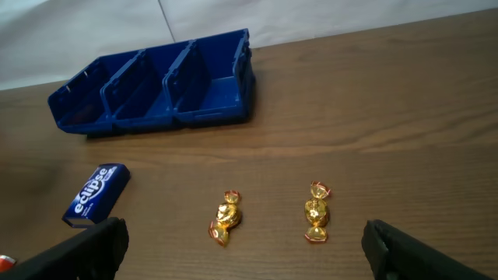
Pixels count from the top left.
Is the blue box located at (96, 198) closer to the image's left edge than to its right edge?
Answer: yes
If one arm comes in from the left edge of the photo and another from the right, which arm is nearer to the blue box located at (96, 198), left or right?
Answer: left
